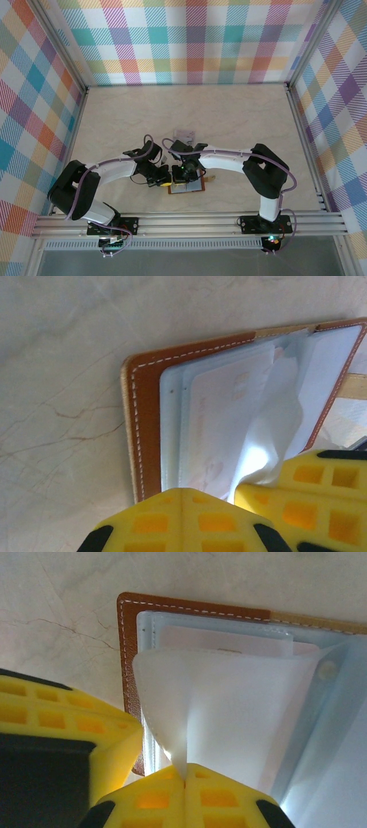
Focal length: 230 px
The photo places the card holder at (150, 391) at a depth of 8 cm.
In this image, the depth of the point at (199, 404) is roughly 9 cm.
The point at (94, 438) appears at a camera distance of 8 cm.
The real-world distance between the card holder at (150, 391) and the point at (98, 521) is approximately 6 cm.
From where the picture was taken, the point at (98, 521) is about 10 cm away.
